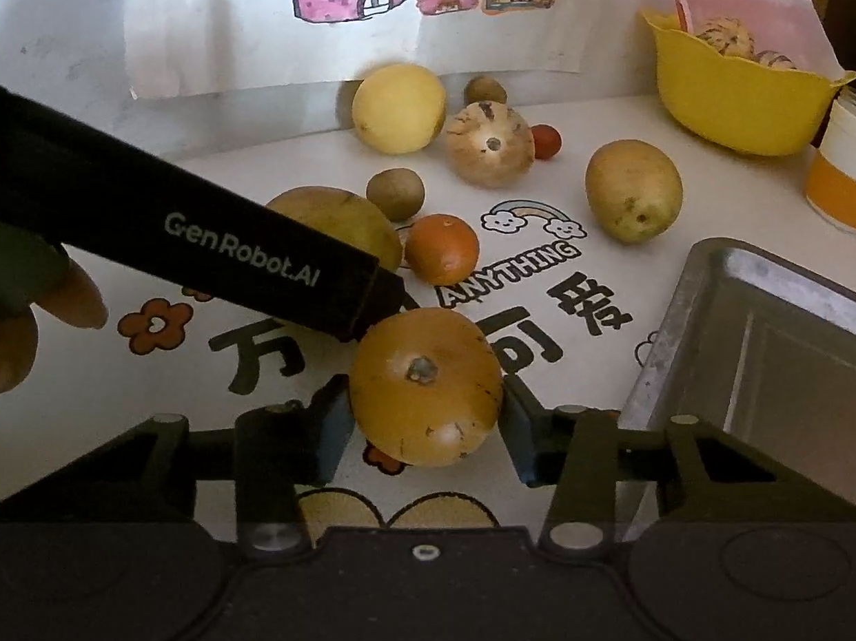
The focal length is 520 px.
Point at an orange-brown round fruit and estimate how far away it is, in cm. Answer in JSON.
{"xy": [426, 386], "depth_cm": 11.9}
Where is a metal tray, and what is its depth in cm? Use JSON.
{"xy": [834, 376], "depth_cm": 19.6}
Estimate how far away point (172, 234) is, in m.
0.088
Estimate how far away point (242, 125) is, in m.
0.301
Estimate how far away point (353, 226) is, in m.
0.175
